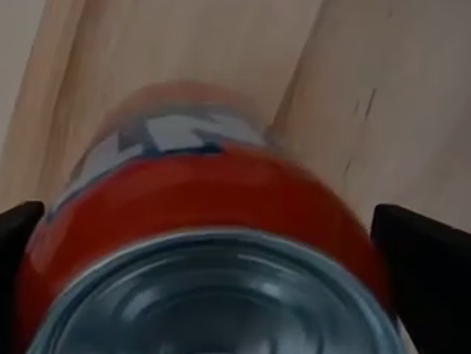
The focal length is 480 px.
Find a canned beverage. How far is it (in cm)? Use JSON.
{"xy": [201, 296], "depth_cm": 6.5}
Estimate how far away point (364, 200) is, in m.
0.188
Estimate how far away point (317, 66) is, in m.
0.175
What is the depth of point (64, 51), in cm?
17.4
